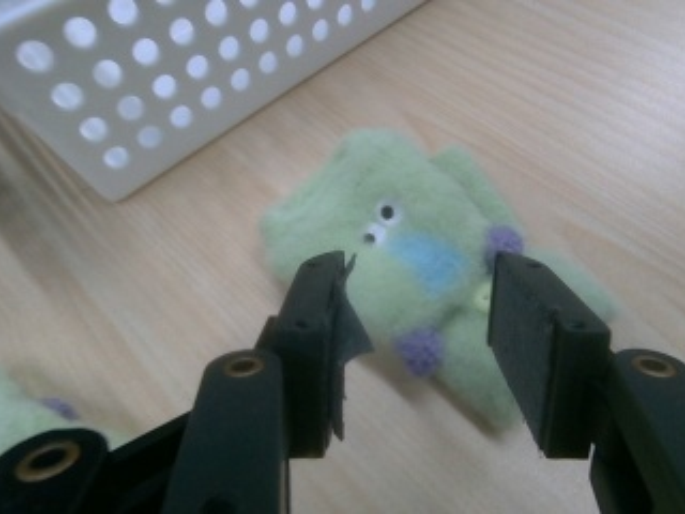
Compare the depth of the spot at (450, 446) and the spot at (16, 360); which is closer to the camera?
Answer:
spot at (450, 446)
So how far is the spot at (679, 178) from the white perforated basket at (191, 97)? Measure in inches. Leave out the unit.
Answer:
7.9
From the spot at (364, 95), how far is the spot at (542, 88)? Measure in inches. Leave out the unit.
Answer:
3.3
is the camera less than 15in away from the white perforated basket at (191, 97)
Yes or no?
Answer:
Yes
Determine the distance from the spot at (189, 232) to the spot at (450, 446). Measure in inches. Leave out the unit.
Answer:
5.1
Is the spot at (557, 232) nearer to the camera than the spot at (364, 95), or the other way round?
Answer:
spot at (557, 232)
